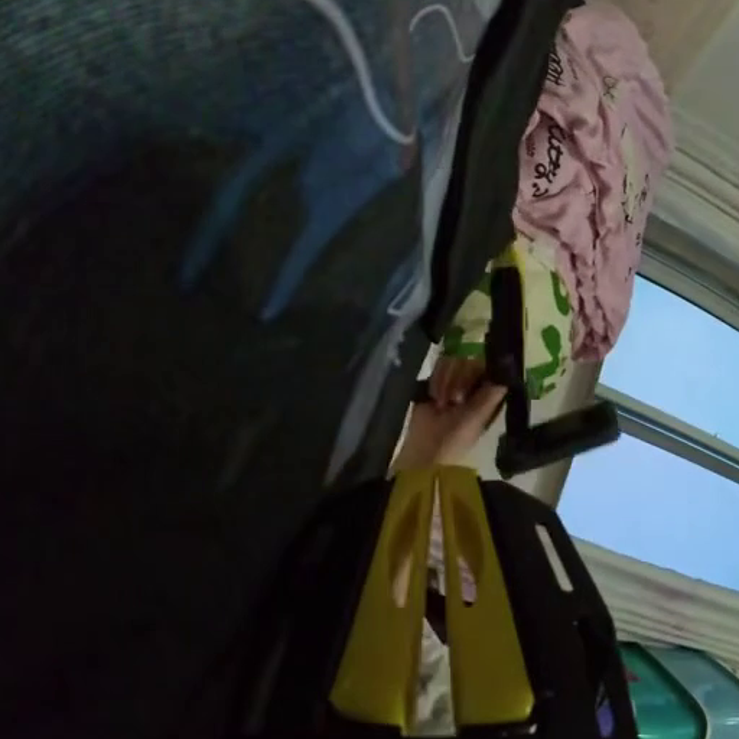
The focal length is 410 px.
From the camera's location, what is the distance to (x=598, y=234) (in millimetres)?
830

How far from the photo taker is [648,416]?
1.573m

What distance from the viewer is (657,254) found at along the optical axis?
5.763 feet

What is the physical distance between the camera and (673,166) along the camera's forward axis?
1429mm

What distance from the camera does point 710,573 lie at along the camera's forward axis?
4.340ft

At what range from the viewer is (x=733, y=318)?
65.09 inches

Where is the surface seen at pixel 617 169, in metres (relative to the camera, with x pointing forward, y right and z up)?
(0.766, 0.528, 0.484)

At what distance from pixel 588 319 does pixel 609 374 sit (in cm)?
78.7

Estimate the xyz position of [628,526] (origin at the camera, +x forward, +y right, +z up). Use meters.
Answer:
(1.461, 1.153, -0.663)

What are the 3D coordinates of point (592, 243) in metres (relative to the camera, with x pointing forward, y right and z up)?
(0.843, 0.501, 0.317)

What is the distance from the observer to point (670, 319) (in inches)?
67.29

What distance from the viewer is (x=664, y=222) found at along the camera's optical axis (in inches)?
58.47

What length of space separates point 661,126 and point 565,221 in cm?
72.1

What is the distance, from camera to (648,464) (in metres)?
1.527

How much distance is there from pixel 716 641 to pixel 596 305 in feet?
4.728
